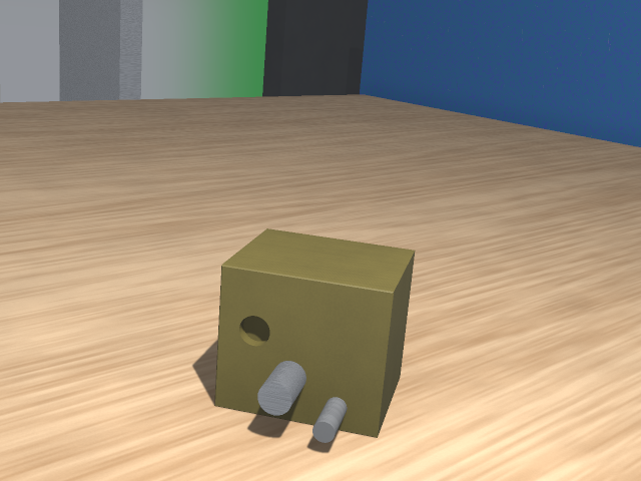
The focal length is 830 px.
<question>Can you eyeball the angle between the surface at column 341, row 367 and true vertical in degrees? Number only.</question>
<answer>0</answer>
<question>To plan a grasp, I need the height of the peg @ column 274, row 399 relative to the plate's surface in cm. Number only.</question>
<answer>2</answer>
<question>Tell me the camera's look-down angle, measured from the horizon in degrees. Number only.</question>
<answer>16</answer>
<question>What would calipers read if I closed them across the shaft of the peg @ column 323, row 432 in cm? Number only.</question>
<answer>1</answer>
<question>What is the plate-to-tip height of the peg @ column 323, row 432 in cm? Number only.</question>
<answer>2</answer>
